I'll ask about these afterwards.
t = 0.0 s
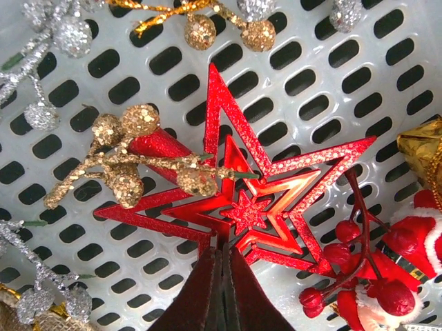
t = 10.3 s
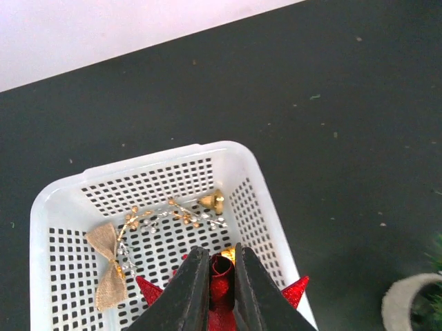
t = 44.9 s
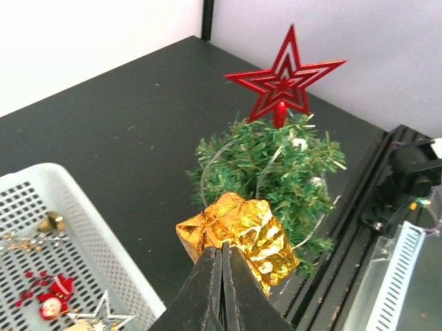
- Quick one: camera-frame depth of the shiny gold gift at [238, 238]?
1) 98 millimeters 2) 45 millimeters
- 1)
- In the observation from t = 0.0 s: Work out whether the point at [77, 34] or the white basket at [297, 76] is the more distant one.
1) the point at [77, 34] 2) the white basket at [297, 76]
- 2)
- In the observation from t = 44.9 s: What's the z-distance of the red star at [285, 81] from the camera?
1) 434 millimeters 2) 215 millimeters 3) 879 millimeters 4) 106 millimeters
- 2)
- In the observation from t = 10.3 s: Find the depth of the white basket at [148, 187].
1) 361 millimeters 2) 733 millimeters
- 1)
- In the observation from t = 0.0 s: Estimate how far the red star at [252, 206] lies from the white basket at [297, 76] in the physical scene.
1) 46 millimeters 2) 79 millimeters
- 1)
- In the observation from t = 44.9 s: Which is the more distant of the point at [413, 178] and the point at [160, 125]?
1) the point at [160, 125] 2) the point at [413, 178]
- 1)
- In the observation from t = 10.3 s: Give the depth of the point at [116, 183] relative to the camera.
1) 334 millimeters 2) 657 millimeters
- 1)
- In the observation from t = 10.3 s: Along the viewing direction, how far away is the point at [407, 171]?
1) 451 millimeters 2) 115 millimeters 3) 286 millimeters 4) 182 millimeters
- 1)
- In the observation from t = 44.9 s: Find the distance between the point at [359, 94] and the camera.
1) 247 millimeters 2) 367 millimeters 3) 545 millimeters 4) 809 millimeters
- 4)
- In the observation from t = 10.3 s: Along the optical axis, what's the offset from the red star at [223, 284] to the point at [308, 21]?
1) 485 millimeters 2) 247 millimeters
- 1)
